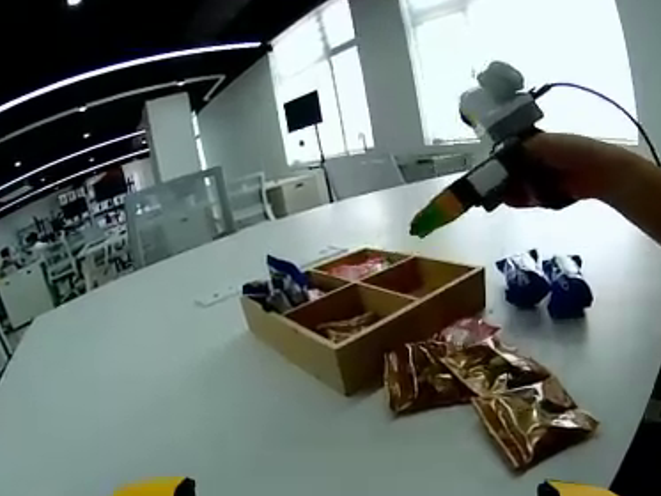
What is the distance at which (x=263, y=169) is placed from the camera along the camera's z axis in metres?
5.287

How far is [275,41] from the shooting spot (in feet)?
13.916

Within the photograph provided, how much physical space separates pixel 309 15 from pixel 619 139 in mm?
3325

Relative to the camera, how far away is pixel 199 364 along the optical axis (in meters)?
0.393

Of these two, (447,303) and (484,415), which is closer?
(484,415)

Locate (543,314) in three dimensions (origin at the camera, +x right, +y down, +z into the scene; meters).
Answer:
(0.225, 0.064, 0.343)

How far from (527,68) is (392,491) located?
2.704 metres

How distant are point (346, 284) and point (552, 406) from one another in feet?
0.874

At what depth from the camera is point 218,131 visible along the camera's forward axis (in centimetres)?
612.9

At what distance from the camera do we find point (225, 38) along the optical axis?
4.058 metres

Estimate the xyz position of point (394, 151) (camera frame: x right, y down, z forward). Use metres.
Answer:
(0.567, -0.899, 3.309)

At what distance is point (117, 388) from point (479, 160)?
277.2 cm

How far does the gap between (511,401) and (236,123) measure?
234.53 inches

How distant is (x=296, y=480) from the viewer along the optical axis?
20.7cm

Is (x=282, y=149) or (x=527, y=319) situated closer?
(x=527, y=319)

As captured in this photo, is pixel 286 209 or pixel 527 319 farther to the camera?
pixel 286 209

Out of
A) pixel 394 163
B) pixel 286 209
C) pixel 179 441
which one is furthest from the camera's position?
pixel 286 209

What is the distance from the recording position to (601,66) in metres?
1.651

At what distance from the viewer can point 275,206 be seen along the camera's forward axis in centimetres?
371.6

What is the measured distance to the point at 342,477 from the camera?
20.3 cm

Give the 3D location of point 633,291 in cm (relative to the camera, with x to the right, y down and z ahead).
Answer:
(36.6, 3.6, 34.0)

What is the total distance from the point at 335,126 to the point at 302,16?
1.417 metres

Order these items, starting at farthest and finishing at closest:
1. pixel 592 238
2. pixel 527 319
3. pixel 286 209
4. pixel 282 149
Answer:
pixel 282 149 > pixel 286 209 > pixel 592 238 > pixel 527 319
